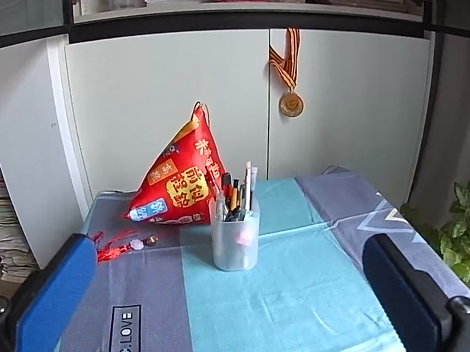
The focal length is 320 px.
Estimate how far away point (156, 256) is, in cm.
46.9
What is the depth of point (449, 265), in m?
0.532
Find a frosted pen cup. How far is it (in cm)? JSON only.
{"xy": [233, 238], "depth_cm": 41.5}
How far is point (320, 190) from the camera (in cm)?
64.0
